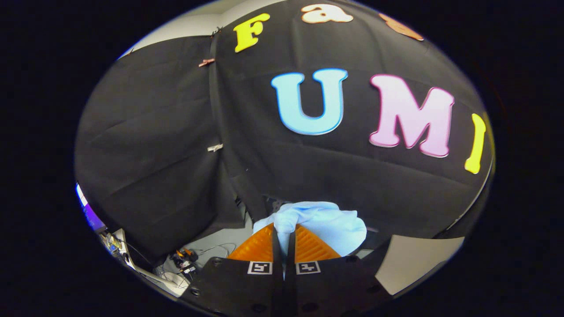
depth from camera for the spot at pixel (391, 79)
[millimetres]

The spot at pixel (391, 79) sits 304 mm from the camera.

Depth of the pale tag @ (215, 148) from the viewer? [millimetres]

In this image, the depth of the pale tag @ (215, 148) is roughly 937 mm.

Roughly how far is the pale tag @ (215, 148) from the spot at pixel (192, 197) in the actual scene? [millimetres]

The Euclidean distance from the pale tag @ (215, 148) to the spot at pixel (192, 197) measures 469 mm.

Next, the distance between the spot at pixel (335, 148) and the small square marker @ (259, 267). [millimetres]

The distance separating the spot at pixel (335, 148) and the small square marker @ (259, 267) is roughly 578 mm.

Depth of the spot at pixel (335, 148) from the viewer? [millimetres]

The spot at pixel (335, 148) has a depth from the camera of 575 mm.

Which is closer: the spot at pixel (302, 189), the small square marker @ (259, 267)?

The nearer to the camera, of the spot at pixel (302, 189) and the small square marker @ (259, 267), is the small square marker @ (259, 267).

